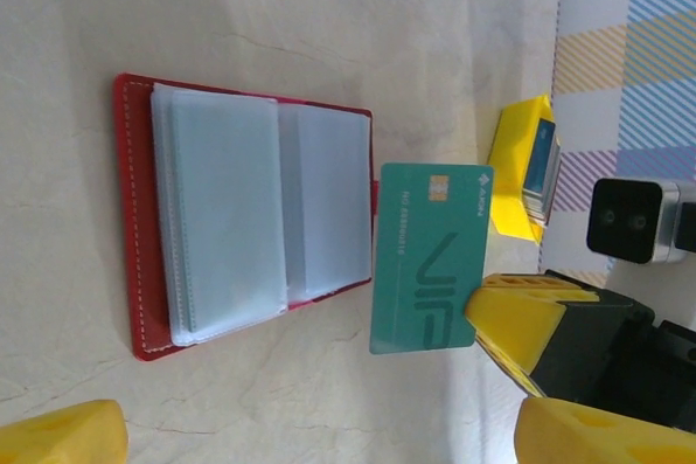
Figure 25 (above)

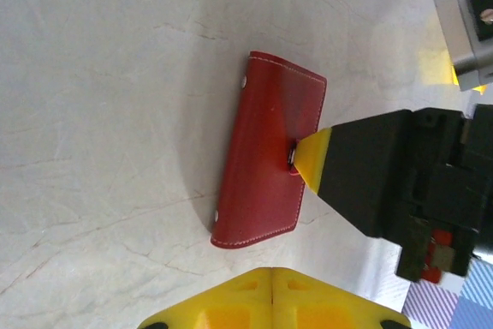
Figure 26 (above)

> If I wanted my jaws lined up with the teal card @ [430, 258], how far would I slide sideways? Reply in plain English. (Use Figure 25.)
I'd say 50 millimetres right.
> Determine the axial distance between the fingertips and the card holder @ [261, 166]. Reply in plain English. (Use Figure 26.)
Approx. 100 millimetres.
